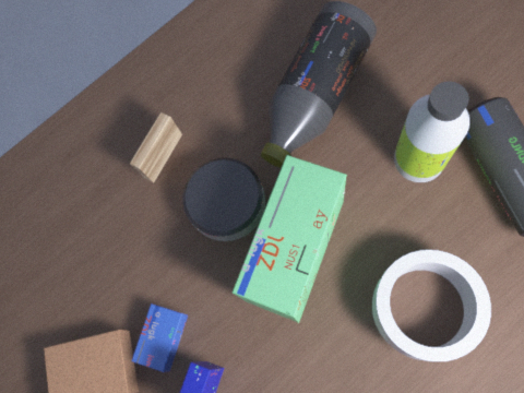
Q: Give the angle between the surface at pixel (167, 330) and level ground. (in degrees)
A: 0°.
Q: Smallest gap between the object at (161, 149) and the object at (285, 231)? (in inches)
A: 5.6 in.
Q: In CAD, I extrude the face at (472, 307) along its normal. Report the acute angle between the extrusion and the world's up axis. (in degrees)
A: 89°.
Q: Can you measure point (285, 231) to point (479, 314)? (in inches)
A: 7.4 in.
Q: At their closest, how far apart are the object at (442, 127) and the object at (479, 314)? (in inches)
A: 3.2 in.
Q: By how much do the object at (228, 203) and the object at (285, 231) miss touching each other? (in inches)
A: 0.7 in.
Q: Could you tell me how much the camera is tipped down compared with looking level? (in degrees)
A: 73°.
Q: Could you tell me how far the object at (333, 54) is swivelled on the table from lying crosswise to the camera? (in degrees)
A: 62°.
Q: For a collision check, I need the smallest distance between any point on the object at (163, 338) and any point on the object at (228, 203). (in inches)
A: 3.3 in.
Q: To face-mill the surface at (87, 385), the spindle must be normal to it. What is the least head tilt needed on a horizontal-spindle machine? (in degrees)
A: 90°.
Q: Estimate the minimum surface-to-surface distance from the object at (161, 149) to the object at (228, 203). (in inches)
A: 1.8 in.
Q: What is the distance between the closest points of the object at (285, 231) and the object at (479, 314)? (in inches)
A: 2.3 in.
